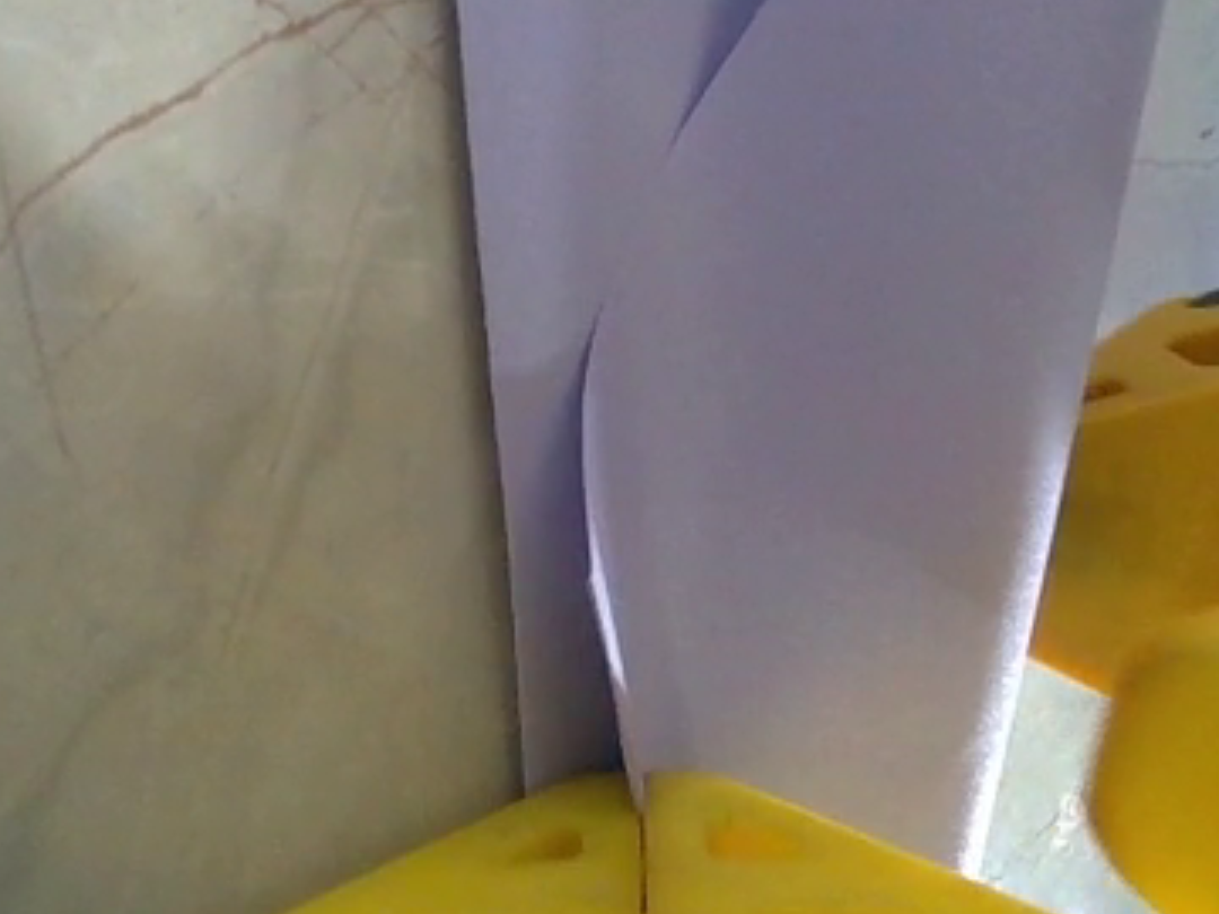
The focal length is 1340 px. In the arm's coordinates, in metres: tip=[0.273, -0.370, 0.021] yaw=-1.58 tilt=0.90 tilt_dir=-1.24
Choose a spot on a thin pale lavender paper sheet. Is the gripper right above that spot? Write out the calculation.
Thin pale lavender paper sheet: pixel (858, 296)
Spot straight below the gripper: (642, 846)
Error right in the image: about 0.016 m
Error up in the image: about 0.038 m
Image right, in the arm's axes = (cos(yaw), sin(yaw)) = (cos(-1.58), sin(-1.58)) = (-0.009, -1.000)
Image up, in the arm's axes = (-sin(yaw), cos(yaw)) = (1.000, -0.009)
Move = error right * image right + error up * image up = 0.016 * (-0.009, -1.000) + 0.038 * (1.000, -0.009) = (0.038, -0.016) m
Goal = tip + move = (0.273, -0.370) + (0.038, -0.016) = (0.311, -0.386) m
Distance to move = sqrt(0.038^2 + (-0.016)^2) = 0.041 m
Lined up (within 0.02 m)? 0.041 >= 0.02, so no
